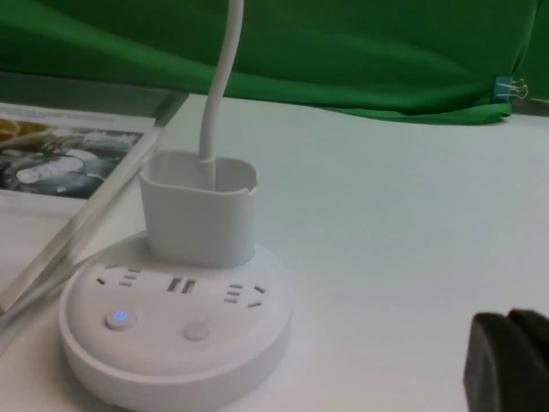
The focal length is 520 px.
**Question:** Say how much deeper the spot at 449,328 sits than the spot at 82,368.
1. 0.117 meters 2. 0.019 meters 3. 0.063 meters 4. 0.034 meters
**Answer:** 3. 0.063 meters

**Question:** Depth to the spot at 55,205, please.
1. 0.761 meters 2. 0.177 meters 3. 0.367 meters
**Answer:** 3. 0.367 meters

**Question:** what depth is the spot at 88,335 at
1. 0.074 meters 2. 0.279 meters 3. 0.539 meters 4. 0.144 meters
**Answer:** 2. 0.279 meters

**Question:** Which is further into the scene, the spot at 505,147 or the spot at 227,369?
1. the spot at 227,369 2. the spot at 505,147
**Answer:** 2. the spot at 505,147

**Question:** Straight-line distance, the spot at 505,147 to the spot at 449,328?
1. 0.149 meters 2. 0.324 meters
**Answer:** 2. 0.324 meters

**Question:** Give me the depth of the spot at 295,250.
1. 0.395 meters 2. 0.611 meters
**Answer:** 1. 0.395 meters

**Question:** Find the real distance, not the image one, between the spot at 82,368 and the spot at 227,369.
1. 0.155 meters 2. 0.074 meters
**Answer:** 2. 0.074 meters

